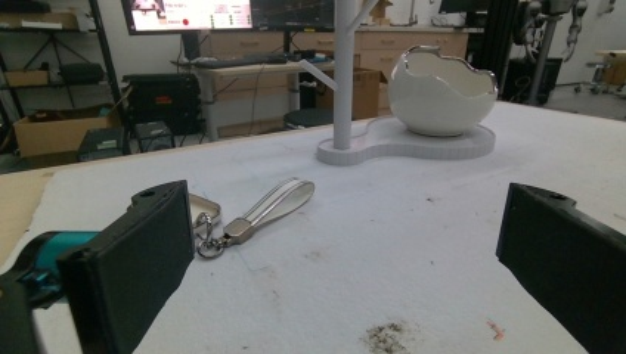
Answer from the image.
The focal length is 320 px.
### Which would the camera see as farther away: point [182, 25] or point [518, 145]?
Point [182, 25].

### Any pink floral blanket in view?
Nope.

